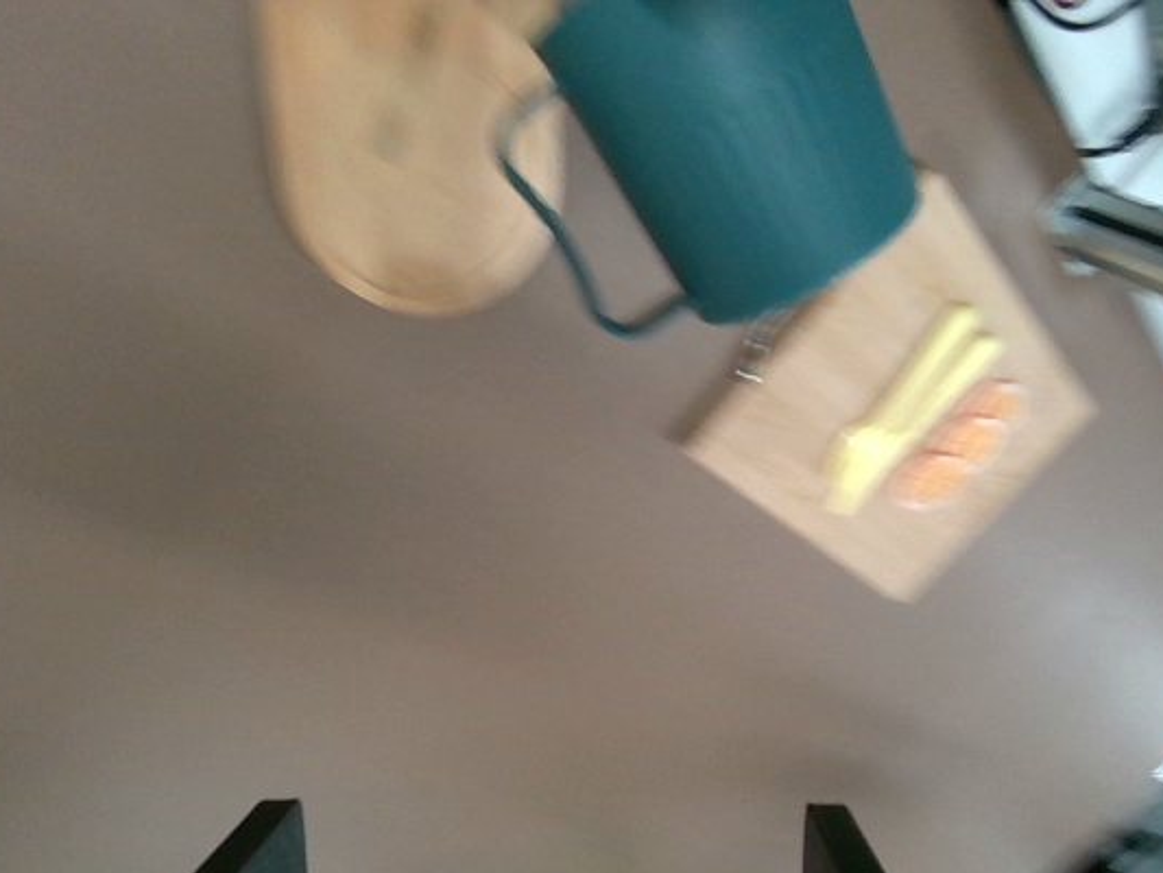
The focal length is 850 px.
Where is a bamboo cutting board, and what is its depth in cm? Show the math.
Position in the image: (766, 437)
Opposite edges: (795, 529), (1013, 289)
Apparent size = √((1013 - 795)² + (529 - 289)²) = 324 px
True size ≈ 23.8 cm
Depth = focal length · true size / apparent size = 850 · 23.8 / 324 = 62.4 cm
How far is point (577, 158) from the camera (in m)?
0.456
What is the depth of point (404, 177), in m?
0.416
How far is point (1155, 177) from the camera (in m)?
0.635
